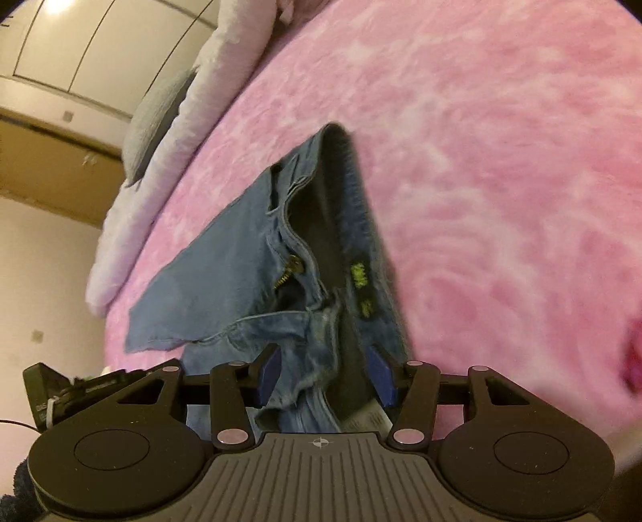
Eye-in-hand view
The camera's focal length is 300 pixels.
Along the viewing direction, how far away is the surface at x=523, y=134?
6 inches

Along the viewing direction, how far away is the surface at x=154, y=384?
3 inches

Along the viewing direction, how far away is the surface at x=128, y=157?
30 inches

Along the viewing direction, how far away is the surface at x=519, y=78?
6 inches

